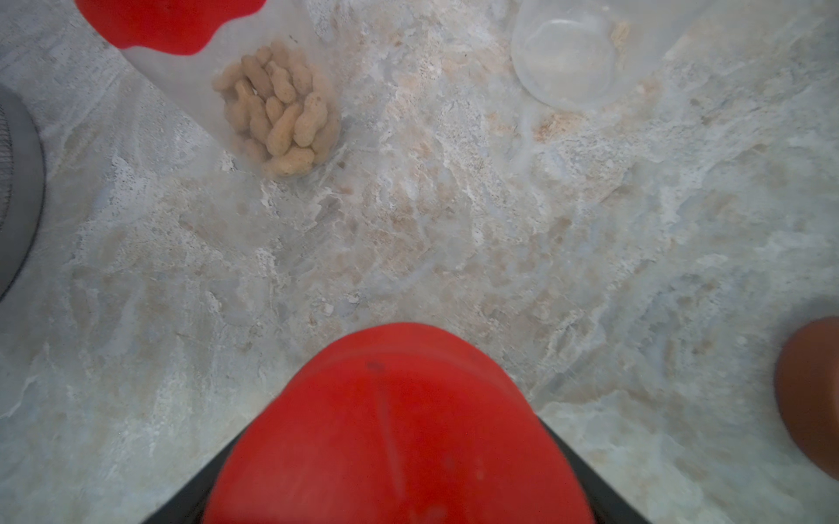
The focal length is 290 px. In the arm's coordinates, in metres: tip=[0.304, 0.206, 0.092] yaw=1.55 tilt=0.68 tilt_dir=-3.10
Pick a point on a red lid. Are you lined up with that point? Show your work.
Red lid: at (170, 26)
Where the gripper would land if lowered vertically: (409, 385)
Gap right in the picture ≈ -0.069 m
Gap up in the picture ≈ 0.114 m
Picture right, in the arm's axes = (cos(yaw), sin(yaw)) = (cos(1.55), sin(1.55)) = (0.021, 1.000)
Picture up, in the arm's axes = (-sin(yaw), cos(yaw)) = (-1.000, 0.021)
Move = gap right * picture right + gap up * picture up = -0.069 * (0.021, 1.000) + 0.114 * (-1.000, 0.021) = (-0.115, -0.067) m
Target = tip + move = (0.304, 0.206) + (-0.115, -0.067) = (0.189, 0.139) m
Distance to move = sqrt((-0.115)^2 + (-0.067)^2) = 0.133 m
Lined up (within 0.02 m)? 0.133 >= 0.02, so no
